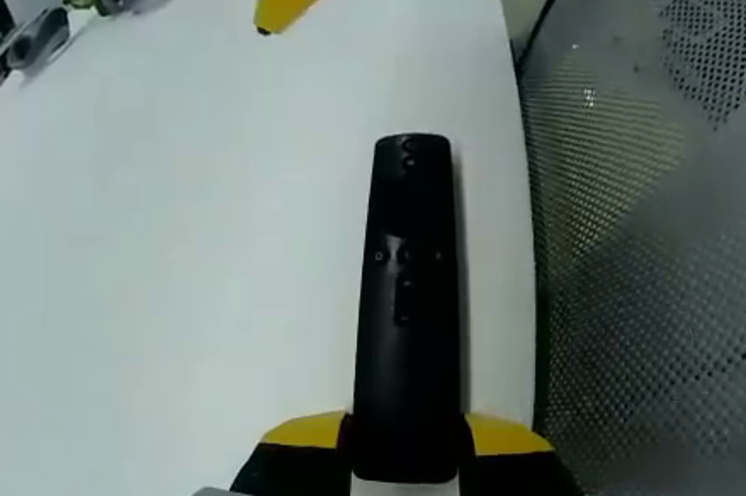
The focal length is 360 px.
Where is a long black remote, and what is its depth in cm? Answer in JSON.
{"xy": [406, 415], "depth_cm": 10.3}
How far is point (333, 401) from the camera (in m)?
0.127
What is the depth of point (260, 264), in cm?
15.5
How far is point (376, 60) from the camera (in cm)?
22.4
